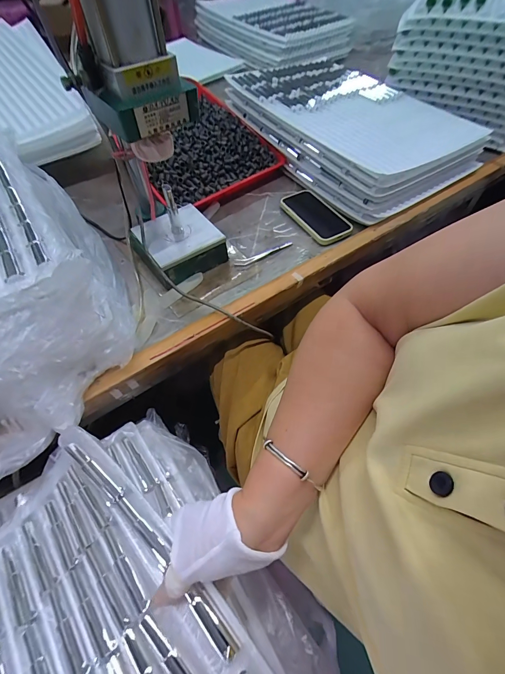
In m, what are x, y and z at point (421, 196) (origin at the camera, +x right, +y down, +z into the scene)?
(0.330, -0.273, 0.623)

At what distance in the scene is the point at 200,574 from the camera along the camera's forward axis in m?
0.24

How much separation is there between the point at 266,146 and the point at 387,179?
305mm

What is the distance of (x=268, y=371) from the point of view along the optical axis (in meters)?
0.52

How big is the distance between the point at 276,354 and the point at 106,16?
1.513 feet

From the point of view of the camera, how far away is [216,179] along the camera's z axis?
0.68 metres

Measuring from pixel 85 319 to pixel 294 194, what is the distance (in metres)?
0.51

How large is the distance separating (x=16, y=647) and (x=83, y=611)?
0.214ft

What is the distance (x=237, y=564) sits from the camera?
9.50 inches

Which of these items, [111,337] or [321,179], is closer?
[111,337]

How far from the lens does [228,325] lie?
483mm

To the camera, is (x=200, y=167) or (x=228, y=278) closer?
(x=228, y=278)

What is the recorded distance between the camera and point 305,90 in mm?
720

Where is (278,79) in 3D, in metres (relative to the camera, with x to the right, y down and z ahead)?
(0.060, -0.589, 0.732)

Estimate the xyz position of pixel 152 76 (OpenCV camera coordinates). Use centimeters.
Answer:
(-10.6, -27.7, 34.1)

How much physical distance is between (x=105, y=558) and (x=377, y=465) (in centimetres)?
27.4

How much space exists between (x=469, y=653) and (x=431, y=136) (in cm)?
86.4

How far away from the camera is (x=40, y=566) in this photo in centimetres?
32.9

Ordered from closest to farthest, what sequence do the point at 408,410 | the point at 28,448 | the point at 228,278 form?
the point at 408,410 → the point at 28,448 → the point at 228,278

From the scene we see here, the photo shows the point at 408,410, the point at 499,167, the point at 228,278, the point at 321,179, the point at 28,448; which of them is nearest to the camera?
the point at 408,410

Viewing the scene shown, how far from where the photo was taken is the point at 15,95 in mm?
651

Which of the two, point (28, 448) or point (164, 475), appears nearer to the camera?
point (28, 448)

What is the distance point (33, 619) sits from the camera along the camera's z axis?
304 millimetres
